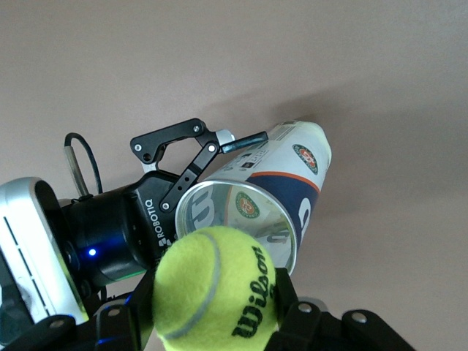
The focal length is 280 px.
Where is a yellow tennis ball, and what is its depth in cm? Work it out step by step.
Position in the image: (213, 292)
Edges: (153, 288), (275, 288)
Apparent span = 275 - 153 = 122 px
Actual span ≈ 5.9 cm
Distance = focal length * actual span / apparent span = 280 * 5.9 / 122 = 13.5 cm
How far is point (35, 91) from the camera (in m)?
0.49
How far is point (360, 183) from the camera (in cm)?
33.3
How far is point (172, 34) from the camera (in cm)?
35.7
